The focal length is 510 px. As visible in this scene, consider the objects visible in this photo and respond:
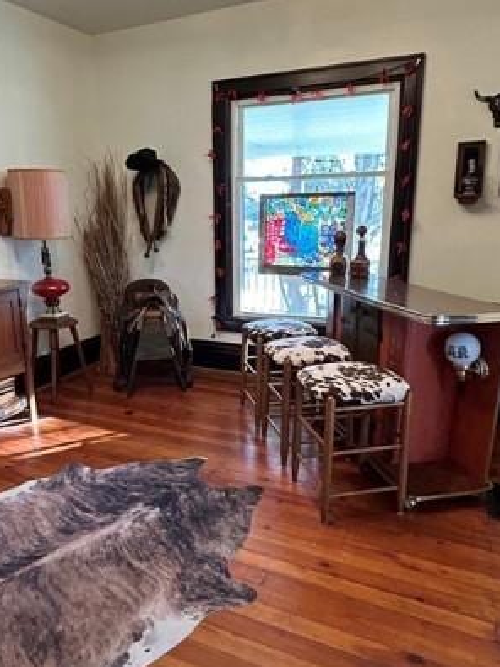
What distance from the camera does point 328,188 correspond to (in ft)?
12.6

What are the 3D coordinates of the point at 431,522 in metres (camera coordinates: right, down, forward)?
(0.79, 0.85, 2.30)

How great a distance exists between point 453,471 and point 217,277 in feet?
7.73

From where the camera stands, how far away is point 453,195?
137 inches

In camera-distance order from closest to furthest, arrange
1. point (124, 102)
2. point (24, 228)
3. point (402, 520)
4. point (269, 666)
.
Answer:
point (269, 666)
point (402, 520)
point (24, 228)
point (124, 102)

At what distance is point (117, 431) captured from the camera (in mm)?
3132

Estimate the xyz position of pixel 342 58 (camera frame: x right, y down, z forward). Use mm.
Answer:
(602, -1868, 3586)

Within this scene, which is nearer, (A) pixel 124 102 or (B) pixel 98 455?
(B) pixel 98 455

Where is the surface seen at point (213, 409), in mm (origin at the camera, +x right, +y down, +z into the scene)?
(-276, 546, 3535)

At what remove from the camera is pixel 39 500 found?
91.0 inches

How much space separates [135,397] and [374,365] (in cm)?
191

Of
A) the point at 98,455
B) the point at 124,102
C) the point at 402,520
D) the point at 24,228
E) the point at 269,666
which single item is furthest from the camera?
the point at 124,102

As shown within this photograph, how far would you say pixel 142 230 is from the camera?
424 centimetres

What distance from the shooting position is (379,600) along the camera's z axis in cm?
182

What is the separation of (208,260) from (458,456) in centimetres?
243

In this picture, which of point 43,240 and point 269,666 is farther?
point 43,240

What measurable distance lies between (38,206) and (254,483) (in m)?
2.32

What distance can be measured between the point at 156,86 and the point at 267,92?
0.95 m

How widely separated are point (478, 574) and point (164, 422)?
6.46ft

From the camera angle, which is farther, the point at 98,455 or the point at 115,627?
the point at 98,455

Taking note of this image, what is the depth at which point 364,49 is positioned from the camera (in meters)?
3.53

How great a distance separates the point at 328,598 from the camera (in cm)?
182

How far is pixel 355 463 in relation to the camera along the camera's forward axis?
2782 millimetres
